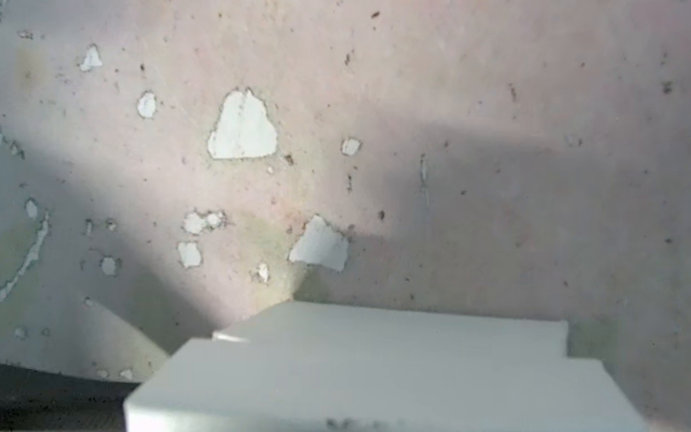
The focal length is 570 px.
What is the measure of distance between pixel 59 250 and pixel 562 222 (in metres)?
0.154

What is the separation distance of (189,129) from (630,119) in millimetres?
111

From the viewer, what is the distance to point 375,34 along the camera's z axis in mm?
136

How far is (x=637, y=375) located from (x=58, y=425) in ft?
0.459

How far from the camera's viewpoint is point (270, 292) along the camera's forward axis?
0.157 m

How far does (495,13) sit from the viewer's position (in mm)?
124

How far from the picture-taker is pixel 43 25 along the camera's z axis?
178 millimetres

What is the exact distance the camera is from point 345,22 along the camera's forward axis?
0.138 m

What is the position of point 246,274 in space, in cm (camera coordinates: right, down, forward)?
(-2.7, 1.5, 15.9)

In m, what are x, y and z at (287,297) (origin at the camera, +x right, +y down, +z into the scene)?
(-0.015, 0.020, 0.155)

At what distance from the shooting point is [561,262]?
12.5 centimetres

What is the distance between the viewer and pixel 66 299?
0.190 m

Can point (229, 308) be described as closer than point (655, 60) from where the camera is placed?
No

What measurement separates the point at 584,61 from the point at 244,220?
0.092 metres

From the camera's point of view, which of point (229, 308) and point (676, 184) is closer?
point (676, 184)

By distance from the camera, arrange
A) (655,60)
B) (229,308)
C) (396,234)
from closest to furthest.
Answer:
1. (655,60)
2. (396,234)
3. (229,308)

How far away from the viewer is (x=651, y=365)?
0.395 feet

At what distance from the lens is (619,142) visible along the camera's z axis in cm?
11.7

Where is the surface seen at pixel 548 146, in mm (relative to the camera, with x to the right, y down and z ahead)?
(44, -14, 123)

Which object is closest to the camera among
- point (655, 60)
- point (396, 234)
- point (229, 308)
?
point (655, 60)

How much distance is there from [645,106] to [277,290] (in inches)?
3.84

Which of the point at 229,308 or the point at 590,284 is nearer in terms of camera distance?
the point at 590,284

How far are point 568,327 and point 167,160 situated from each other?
114mm
